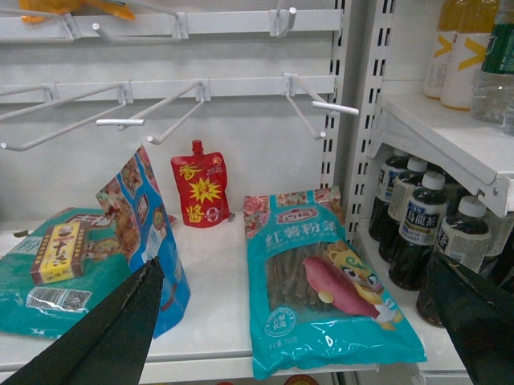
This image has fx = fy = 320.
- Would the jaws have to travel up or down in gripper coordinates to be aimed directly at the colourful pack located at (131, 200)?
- Down.
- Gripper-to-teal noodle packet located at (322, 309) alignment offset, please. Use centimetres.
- 6.8 centimetres right / 25.8 centimetres down.
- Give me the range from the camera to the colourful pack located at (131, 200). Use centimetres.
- Approx. 36.2 centimetres.
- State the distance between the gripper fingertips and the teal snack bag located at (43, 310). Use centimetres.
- Approx. 43.4 centimetres.
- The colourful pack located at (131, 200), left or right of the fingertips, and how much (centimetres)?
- 15.5 centimetres left.
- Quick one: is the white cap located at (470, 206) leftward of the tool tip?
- No.
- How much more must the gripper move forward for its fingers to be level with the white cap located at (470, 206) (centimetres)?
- Approx. 28.0 centimetres.
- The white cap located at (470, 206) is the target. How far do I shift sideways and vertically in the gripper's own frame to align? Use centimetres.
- 26.4 centimetres right / 15.0 centimetres down.
